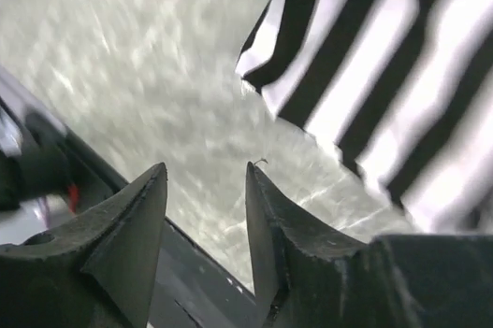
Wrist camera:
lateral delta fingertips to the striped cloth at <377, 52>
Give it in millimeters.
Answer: 95 mm to the right
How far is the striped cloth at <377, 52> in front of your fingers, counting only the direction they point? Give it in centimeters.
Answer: 8.4 cm
